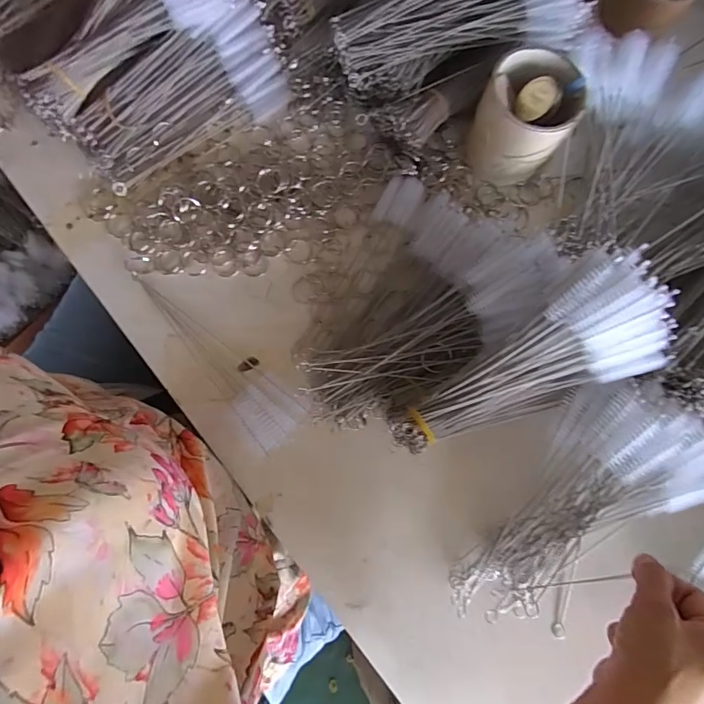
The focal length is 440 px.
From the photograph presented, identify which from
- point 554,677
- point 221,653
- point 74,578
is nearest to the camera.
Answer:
point 74,578

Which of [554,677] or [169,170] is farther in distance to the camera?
[169,170]

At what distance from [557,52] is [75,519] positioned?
0.480m

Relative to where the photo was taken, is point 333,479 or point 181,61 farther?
point 181,61

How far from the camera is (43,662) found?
147 mm

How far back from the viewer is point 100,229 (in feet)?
1.318

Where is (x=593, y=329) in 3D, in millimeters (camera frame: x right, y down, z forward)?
(162, -15, 295)

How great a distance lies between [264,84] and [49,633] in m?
0.454

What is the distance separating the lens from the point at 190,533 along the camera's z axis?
0.234 meters

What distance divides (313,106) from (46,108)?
0.234 metres

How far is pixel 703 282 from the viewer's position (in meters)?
0.379

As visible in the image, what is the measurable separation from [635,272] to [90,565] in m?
0.335

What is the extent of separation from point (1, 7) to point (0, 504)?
477 millimetres

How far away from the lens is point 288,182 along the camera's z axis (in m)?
0.410

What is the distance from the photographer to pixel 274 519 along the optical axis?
0.359 m

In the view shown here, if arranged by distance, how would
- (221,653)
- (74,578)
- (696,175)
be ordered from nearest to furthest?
1. (74,578)
2. (221,653)
3. (696,175)

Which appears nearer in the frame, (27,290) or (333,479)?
(333,479)

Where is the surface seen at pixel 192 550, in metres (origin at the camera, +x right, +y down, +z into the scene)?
(-0.083, 0.104, 0.230)

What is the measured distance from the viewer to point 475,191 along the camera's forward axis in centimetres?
43.2

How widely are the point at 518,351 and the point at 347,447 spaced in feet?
0.522

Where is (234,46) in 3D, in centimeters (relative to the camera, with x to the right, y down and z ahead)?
(-11.2, -29.0, 41.7)

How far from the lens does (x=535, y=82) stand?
0.380 m

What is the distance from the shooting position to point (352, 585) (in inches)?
13.92
